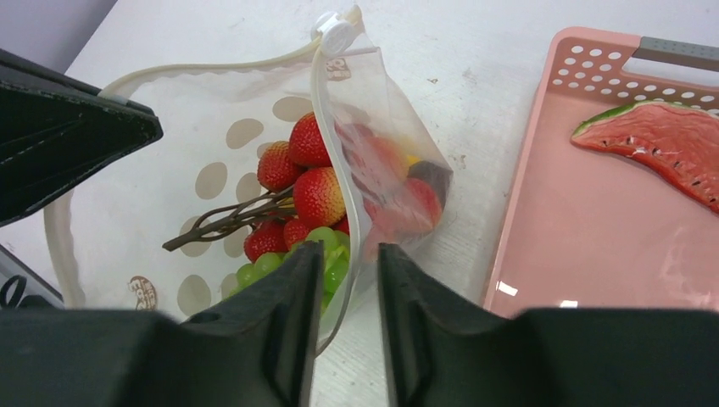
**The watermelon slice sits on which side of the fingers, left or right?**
Right.

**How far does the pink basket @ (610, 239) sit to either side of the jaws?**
Right: 23.6 cm.

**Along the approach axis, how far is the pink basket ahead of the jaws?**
~10.7 cm.

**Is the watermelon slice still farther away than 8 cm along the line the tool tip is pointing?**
Yes.

